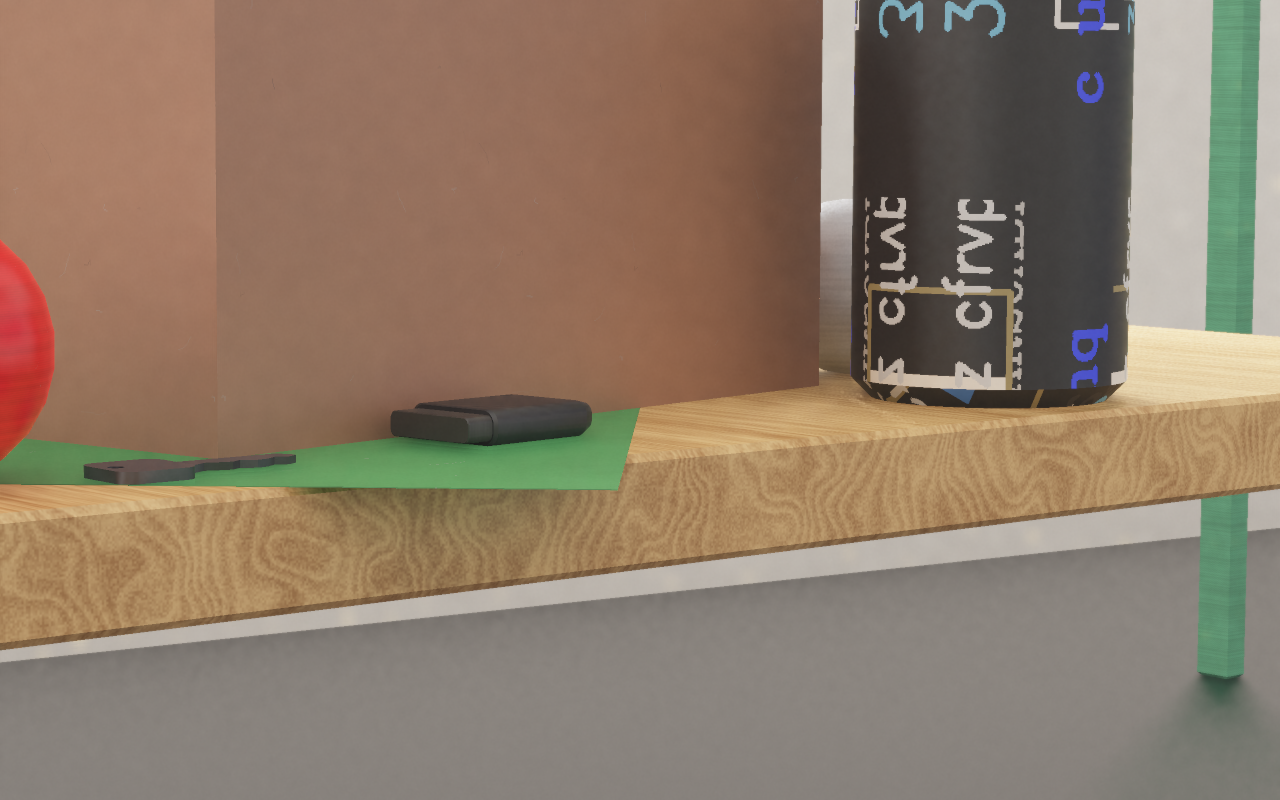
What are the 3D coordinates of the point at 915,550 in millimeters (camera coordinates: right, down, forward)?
(441, 241, 4990)

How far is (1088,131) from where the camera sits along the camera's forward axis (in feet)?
2.959

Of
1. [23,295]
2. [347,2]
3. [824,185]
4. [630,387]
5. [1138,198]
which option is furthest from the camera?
[1138,198]

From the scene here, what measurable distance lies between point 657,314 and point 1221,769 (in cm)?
270.4

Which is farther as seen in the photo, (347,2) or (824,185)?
(824,185)

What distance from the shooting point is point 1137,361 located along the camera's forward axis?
1073 mm

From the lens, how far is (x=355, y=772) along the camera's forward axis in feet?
11.330

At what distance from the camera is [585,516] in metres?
0.777

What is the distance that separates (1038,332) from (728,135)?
110mm

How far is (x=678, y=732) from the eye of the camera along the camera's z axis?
3.680 metres

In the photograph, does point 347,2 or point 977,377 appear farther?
point 977,377

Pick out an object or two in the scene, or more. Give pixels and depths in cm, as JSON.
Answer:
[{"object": "key", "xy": [174, 469], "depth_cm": 72.5}]

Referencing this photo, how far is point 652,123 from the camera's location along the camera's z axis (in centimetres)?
89.8

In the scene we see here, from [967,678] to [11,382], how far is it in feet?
11.176

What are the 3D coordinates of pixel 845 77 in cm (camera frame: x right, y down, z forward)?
(31.8, -49.9, 482.9)

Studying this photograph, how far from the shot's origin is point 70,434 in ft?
2.632

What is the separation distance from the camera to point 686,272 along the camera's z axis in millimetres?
916

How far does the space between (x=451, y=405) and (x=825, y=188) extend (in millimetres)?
4043
